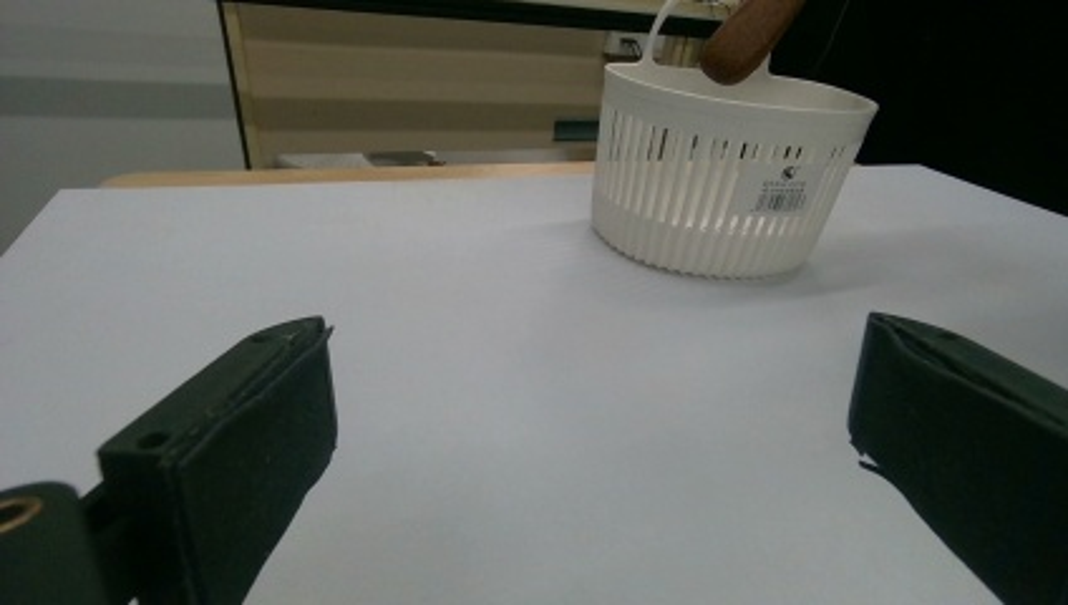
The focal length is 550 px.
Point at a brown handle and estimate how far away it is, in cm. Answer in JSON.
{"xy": [744, 41], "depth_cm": 27.8}
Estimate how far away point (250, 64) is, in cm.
120.3
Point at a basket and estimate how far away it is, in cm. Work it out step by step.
Pixel: (724, 157)
Opposite edges: (599, 154), (842, 180)
Size in the image = sqrt((842 - 599)**2 + (180 - 154)**2) = 244 px
Real size ~ 13.6 cm
Depth = focal length * real size / size in the image = 550 * 13.6 / 244 = 30.7 cm
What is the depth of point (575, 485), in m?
0.184
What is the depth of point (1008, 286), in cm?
35.9
